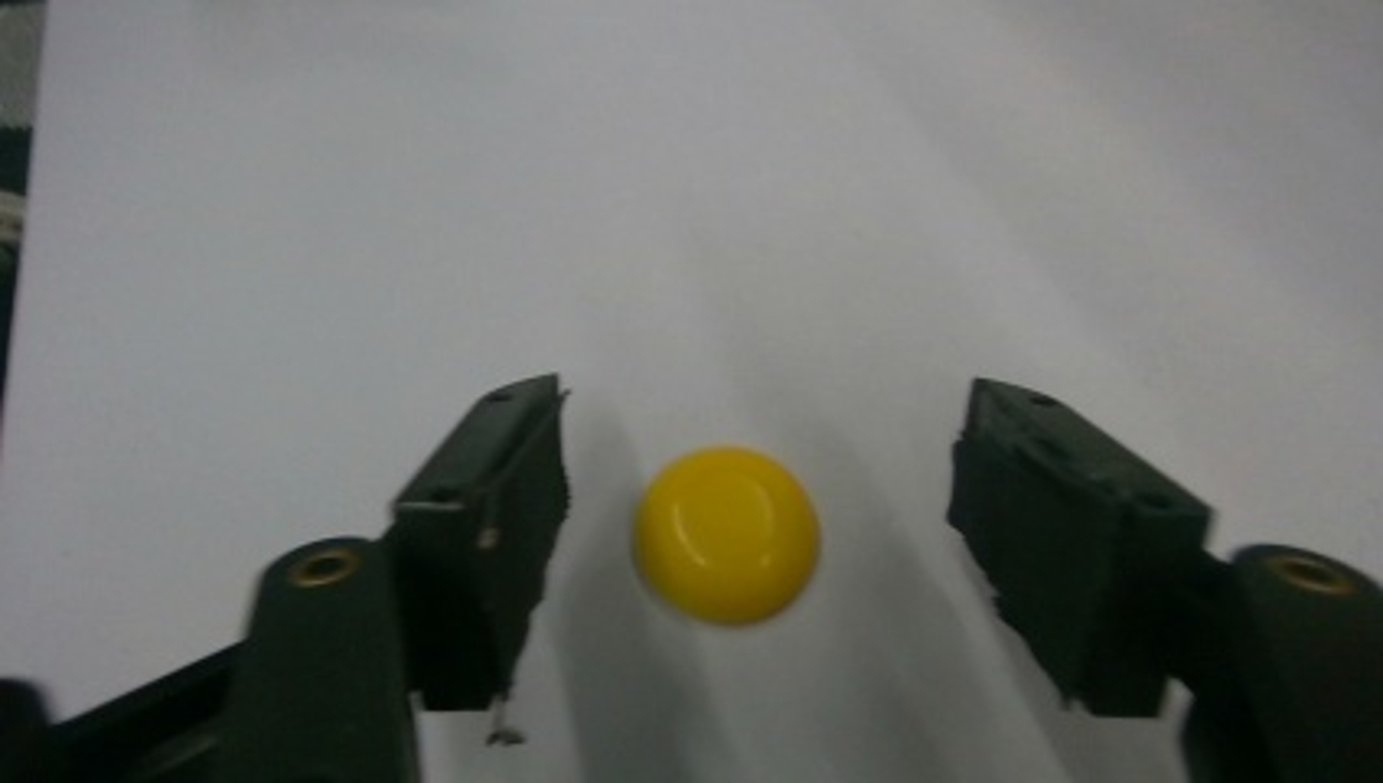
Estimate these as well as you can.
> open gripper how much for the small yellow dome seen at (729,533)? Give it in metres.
roughly 0.03 metres
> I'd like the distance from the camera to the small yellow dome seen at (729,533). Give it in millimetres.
roughly 110 millimetres
